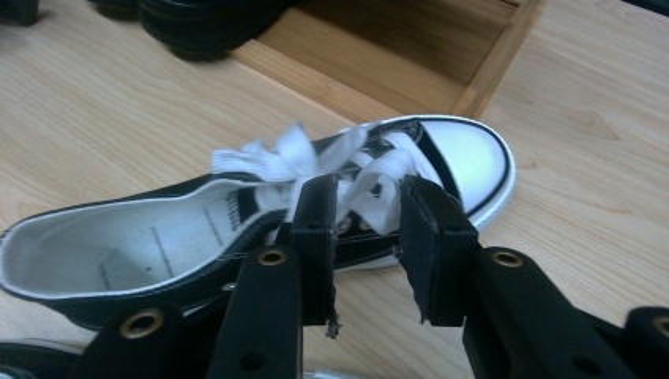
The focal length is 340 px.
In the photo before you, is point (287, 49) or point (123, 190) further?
point (287, 49)

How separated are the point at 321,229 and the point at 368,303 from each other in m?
0.136

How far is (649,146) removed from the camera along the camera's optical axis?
10.33 inches

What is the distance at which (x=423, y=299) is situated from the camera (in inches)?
3.25

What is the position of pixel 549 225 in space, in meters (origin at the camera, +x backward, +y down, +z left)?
(-0.226, 0.024, -0.143)

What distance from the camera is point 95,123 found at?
0.249 meters

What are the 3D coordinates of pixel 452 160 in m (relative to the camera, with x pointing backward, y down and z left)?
(-0.187, -0.016, -0.064)

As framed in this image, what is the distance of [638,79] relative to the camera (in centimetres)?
29.7

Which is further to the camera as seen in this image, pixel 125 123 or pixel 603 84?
pixel 603 84

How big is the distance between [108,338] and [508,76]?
0.325m

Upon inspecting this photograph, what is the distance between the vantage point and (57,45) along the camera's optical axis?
28.7 cm

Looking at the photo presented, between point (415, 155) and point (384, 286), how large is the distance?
7.9cm

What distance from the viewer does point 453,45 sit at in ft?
0.985

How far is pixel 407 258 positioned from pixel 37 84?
0.320 m

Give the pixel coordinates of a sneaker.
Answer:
(239, 229)

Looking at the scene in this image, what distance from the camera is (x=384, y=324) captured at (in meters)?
0.191

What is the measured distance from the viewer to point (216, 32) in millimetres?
257

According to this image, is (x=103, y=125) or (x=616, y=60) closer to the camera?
(x=103, y=125)
